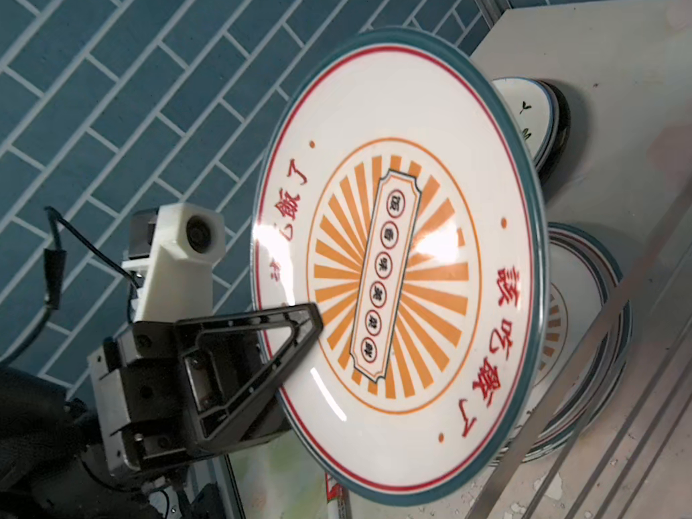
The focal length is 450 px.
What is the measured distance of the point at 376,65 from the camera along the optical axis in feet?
0.598

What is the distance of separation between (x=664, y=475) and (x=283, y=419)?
0.230 metres

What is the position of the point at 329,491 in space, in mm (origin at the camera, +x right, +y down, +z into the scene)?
(-12, 202, 416)

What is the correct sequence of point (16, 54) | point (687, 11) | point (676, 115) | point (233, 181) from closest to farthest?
point (676, 115)
point (687, 11)
point (16, 54)
point (233, 181)

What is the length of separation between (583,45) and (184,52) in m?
0.489

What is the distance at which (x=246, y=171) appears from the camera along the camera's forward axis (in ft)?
2.270

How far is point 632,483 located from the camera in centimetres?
24.8

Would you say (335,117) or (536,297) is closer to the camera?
(536,297)

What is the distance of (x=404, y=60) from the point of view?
0.169 metres

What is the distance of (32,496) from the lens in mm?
283

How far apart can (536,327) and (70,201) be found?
636 millimetres

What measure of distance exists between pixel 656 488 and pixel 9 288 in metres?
0.711

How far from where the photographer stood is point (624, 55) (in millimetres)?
457

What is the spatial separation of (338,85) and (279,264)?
0.088 m

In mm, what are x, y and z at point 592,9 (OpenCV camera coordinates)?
(315, -298, 543)

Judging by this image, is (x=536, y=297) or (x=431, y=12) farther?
(x=431, y=12)

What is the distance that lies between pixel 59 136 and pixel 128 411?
488 mm

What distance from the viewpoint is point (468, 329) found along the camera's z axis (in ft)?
0.501

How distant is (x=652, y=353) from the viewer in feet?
0.918

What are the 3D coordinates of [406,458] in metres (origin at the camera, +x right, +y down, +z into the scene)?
(0.025, 0.073, 0.172)

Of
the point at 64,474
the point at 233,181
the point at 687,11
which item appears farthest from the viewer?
the point at 233,181

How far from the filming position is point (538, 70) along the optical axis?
55.4cm
